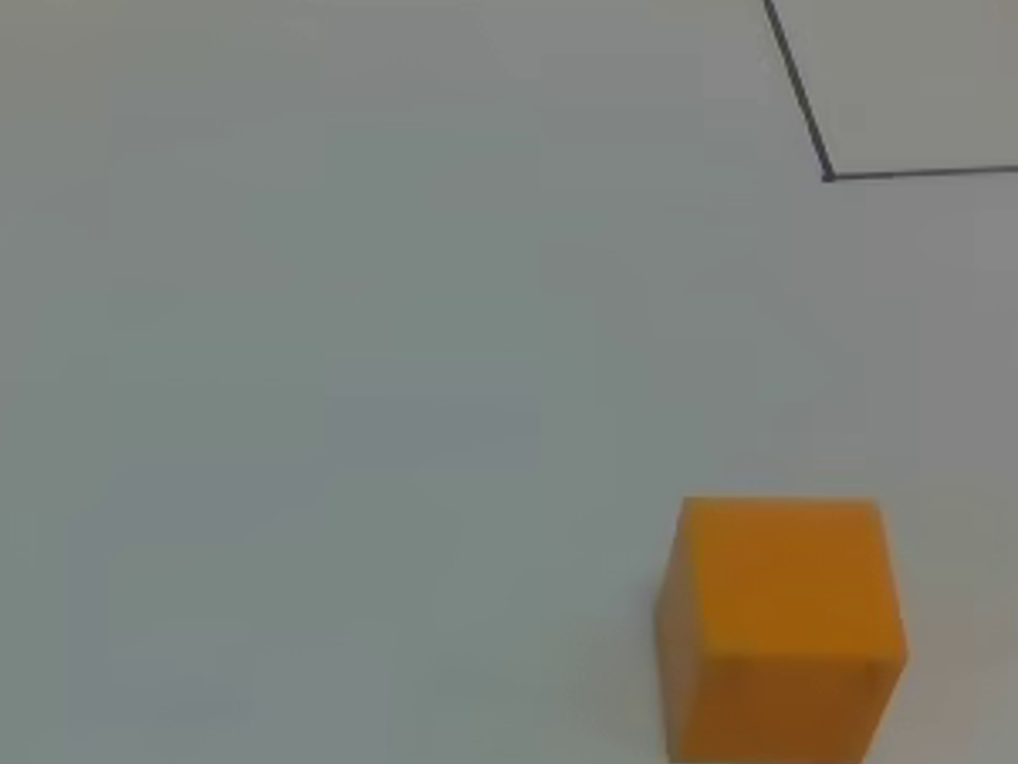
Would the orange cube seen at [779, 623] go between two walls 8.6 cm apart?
Yes
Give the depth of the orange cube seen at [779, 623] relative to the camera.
36.8 cm
